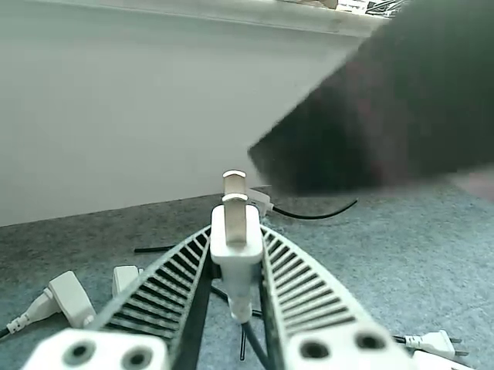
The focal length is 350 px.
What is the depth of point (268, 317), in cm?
9.5
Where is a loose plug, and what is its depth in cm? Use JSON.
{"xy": [432, 341], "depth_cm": 30.4}
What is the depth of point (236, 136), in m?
0.49
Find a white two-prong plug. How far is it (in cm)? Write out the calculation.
Location: (233, 227)
Endpoints: (210, 247), (262, 247)
Apparent size = 262 − 210 = 52 px
Real size ≈ 1.7 cm
Depth = focal length × real size ÷ apparent size = 350 × 1.7 ÷ 52 = 11.4 cm
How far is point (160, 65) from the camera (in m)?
0.39
